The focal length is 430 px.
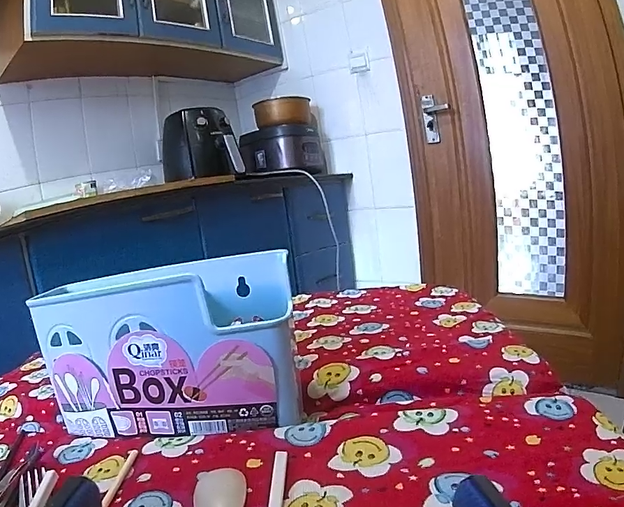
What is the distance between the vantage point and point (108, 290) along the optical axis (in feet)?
0.822

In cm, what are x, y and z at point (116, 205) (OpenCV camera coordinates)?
(-43.3, -12.5, 89.9)

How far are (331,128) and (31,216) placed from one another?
125.9cm

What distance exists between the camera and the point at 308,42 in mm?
1689

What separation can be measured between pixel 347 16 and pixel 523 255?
113.6 cm

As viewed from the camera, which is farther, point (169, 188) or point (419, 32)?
point (419, 32)

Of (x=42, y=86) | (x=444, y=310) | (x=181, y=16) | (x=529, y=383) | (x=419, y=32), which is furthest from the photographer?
(x=419, y=32)

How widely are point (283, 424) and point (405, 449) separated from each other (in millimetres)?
88

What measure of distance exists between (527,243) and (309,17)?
124.7 cm

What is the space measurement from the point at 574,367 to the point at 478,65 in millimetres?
1112

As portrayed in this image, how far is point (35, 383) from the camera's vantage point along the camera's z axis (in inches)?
14.67

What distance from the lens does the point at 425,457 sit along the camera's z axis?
0.207 meters

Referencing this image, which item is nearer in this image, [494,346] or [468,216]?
[494,346]

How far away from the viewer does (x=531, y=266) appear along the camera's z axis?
1.379 m

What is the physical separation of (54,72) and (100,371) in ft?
4.487

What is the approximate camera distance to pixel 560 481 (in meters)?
0.164

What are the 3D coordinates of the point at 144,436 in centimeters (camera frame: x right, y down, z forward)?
(-11.7, 12.3, 26.2)

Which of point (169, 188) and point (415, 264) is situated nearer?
point (169, 188)

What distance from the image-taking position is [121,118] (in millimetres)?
1445

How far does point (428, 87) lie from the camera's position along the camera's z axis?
4.750 feet

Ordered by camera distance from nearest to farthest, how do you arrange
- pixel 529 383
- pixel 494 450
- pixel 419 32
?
pixel 494 450 < pixel 529 383 < pixel 419 32

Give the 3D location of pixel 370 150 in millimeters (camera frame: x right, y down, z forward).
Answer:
(231, -410, 1646)

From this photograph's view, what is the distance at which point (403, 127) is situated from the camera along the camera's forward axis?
155.7 centimetres
